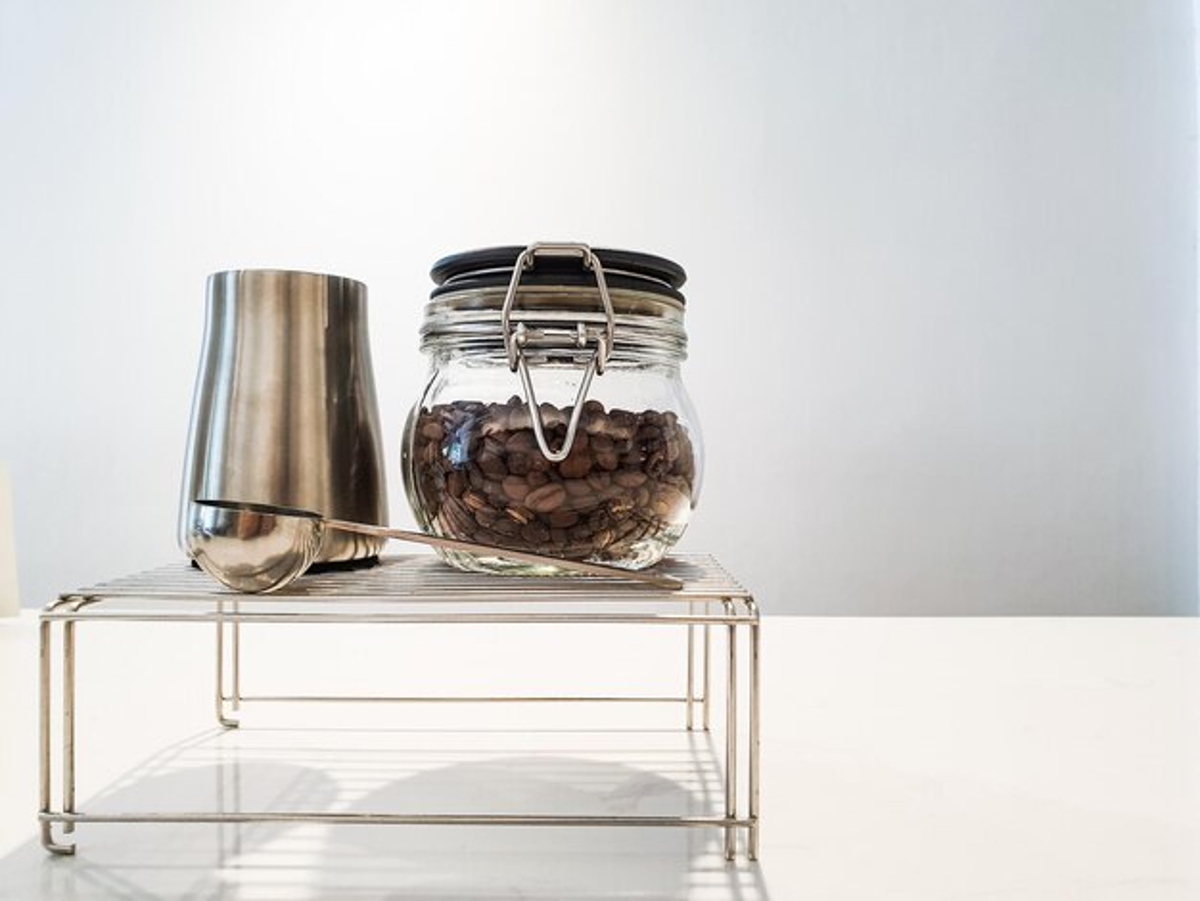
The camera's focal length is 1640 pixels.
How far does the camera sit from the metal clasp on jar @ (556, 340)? 55.7 centimetres
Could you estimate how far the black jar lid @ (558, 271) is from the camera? 55.9 centimetres
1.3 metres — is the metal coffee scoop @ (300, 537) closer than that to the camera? yes
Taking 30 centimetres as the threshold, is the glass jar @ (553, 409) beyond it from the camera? yes
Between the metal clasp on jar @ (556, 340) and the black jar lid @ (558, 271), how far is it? 2.4 centimetres
